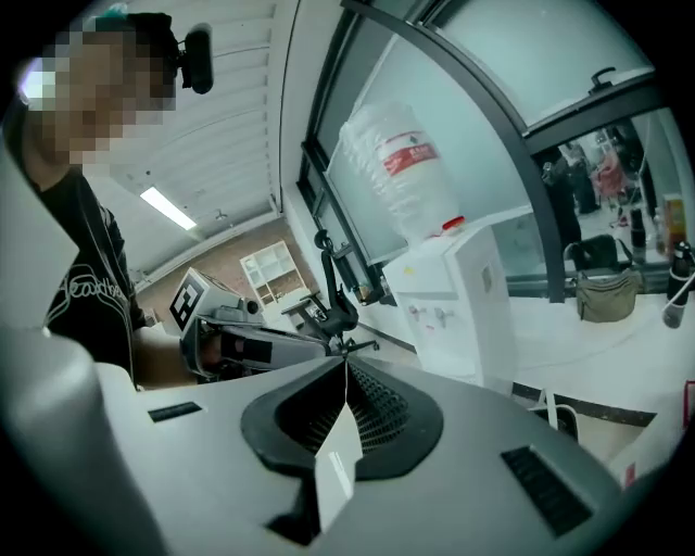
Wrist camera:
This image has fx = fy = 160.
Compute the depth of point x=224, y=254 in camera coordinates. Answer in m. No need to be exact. Approx. 2.96m
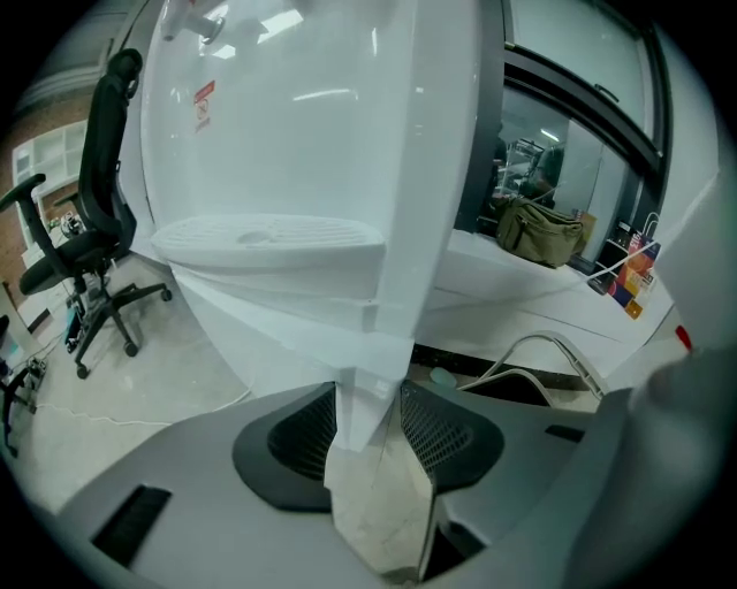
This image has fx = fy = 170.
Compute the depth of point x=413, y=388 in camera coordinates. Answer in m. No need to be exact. Approx. 0.10m
